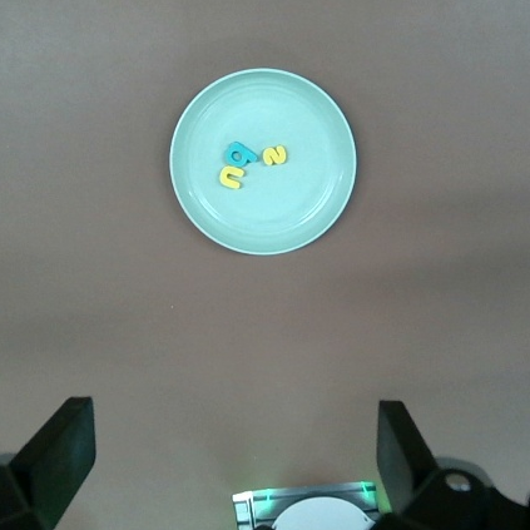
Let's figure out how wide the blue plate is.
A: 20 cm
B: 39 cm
A
